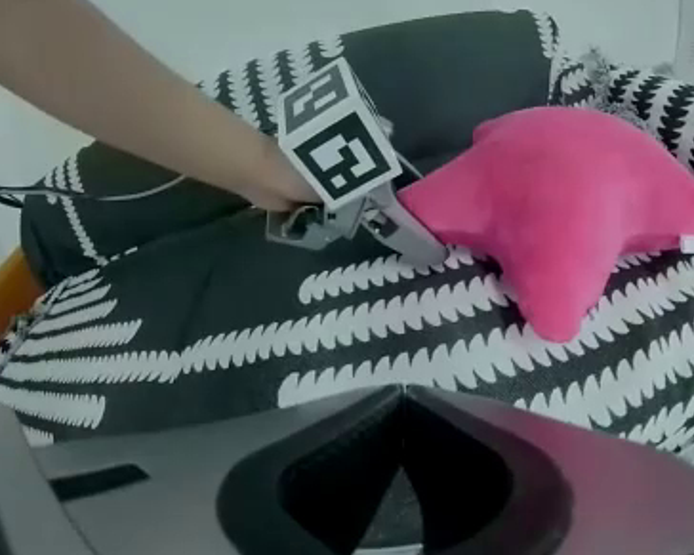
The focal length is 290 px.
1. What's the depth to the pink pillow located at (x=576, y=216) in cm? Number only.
16.3
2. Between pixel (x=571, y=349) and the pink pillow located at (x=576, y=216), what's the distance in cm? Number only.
12.5
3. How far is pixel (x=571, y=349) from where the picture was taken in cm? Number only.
20.9
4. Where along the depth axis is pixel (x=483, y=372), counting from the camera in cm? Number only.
22.7
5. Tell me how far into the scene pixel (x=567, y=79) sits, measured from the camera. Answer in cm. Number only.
38.9
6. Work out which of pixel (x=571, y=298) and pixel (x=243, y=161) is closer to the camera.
pixel (x=571, y=298)
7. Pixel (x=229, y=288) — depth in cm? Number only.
42.0
